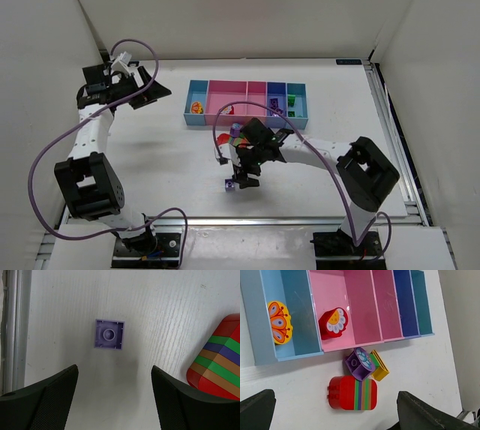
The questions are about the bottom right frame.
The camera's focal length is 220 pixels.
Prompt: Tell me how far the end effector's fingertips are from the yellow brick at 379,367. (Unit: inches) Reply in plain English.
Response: Straight-line range from the fingertips to the yellow brick at 379,367: 12 inches.

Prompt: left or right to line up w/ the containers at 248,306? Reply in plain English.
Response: The lateral correction needed for the containers at 248,306 is to the left.

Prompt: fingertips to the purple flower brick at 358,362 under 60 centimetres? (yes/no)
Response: Yes.

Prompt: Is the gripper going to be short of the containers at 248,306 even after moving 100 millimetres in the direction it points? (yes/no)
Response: Yes.

